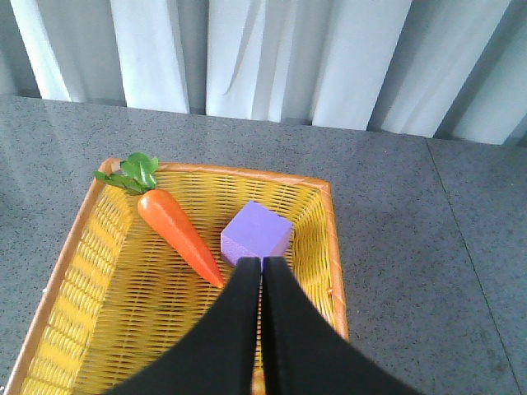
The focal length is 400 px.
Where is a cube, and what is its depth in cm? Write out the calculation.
Position in the image: (257, 232)
Endpoints: (228, 224), (281, 255)
Size in the image = sqrt((281 - 228)**2 + (255 - 224)**2) = 61 px
Actual size ~ 7.4 cm
Depth = focal length * actual size / size in the image = 400 * 7.4 / 61 = 48.5 cm
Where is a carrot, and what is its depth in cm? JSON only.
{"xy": [160, 210], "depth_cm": 46.5}
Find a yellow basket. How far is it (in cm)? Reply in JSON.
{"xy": [123, 296], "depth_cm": 45.2}
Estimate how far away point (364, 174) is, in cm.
63.4
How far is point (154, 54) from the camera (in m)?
0.590
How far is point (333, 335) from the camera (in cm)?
7.1
